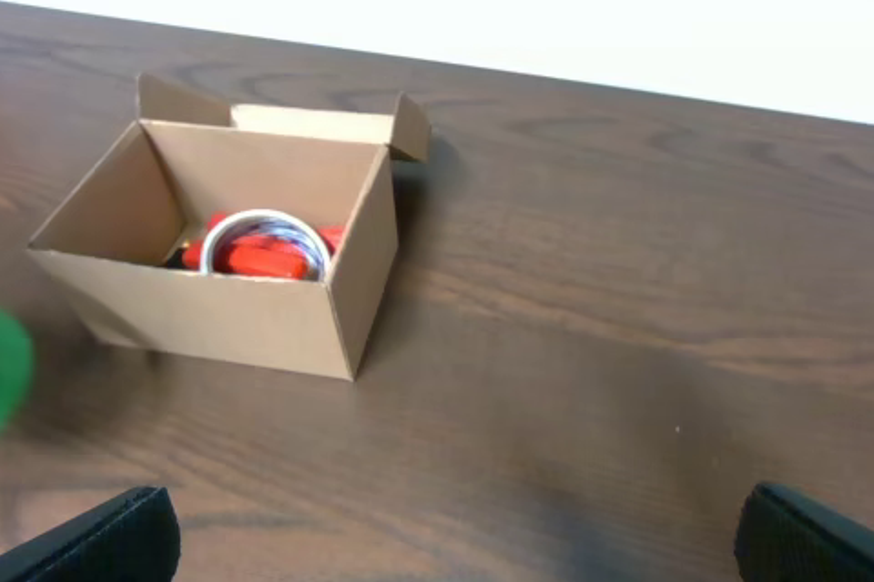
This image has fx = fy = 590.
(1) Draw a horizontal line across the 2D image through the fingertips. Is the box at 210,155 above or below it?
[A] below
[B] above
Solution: B
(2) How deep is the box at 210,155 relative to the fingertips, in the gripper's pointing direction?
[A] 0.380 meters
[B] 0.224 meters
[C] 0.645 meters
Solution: A
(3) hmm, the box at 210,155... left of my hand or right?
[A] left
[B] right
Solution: A
